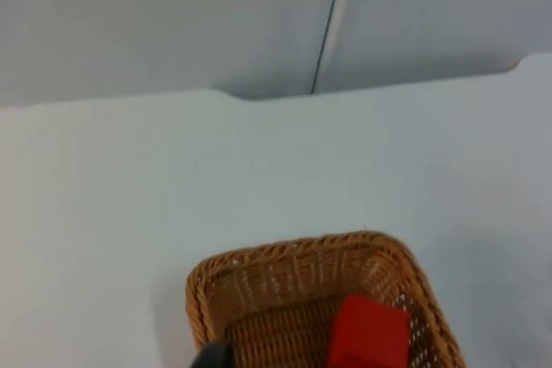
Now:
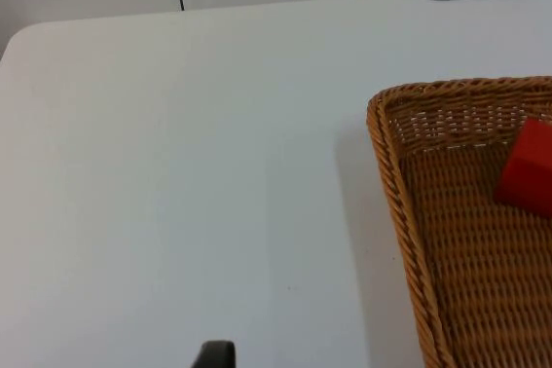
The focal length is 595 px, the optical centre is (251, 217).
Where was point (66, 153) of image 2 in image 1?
out of view
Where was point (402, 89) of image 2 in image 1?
[222, 260]
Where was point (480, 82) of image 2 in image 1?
[300, 245]
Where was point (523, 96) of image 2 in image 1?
[343, 254]
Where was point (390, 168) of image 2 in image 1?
out of view
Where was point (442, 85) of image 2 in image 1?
[262, 251]
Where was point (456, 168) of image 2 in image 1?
[283, 337]
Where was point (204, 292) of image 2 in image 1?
out of view
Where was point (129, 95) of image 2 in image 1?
out of view
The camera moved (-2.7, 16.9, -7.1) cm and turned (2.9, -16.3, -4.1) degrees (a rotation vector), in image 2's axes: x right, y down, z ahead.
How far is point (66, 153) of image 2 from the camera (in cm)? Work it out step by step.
Match in image 1: out of view, so can't triangulate
Depth by eye ≈ 59.1 cm
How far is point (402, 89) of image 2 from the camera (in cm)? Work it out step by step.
Match in image 1: (222, 260)
Lens distortion: small
Corrected for the turn = (222, 260) rotated by (-2.9, 16.3, 4.1) degrees = (390, 296)
Shift in y = 296 - 89 = 207 px
Pixels from centre = 296 - 217 = 79 px
Depth = (focal length · move down - pixels from centre · move ahead) / shift = (595 · 16.9 - 79 · (-7.1)) / 207 = (10055.5 - (-560.9)) / 207 = 10616.4 / 207 = 51.3 cm
